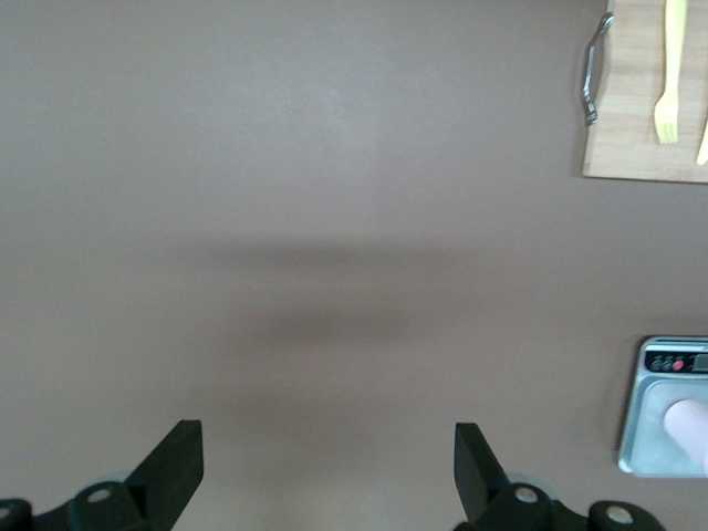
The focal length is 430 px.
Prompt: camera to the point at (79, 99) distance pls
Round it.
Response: Approximately 47 cm

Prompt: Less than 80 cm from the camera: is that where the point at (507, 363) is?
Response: Yes

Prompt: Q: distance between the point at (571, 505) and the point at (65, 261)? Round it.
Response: Approximately 76 cm

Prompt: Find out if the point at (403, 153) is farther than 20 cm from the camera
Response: Yes

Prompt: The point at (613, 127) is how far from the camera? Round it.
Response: Approximately 51 cm

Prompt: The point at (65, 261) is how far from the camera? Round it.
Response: Approximately 51 cm

